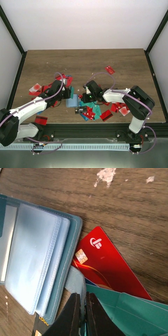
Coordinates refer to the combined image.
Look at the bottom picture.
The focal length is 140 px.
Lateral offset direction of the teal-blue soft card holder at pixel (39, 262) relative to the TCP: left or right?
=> left
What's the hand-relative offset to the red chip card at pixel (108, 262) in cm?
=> right by 1.9; up by 2.1; forward by 1.8
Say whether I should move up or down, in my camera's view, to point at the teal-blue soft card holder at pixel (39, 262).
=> up
